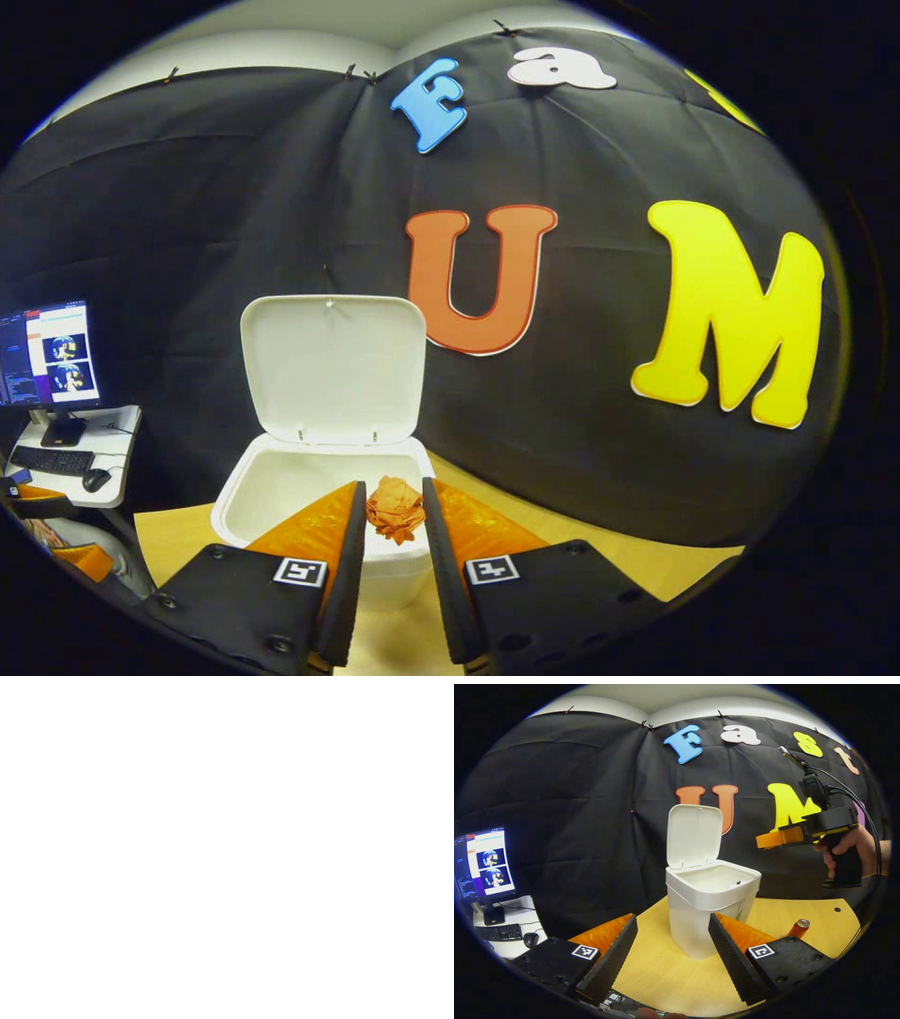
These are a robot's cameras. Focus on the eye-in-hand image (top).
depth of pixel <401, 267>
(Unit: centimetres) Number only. 64.4
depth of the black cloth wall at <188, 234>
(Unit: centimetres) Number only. 59.6
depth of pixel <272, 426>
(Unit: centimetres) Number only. 29.2
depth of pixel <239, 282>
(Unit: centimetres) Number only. 65.5
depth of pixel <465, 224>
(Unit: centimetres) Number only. 52.4
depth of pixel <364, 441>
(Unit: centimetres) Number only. 33.0
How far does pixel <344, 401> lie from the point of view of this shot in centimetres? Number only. 30.6
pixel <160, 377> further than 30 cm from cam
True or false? True.
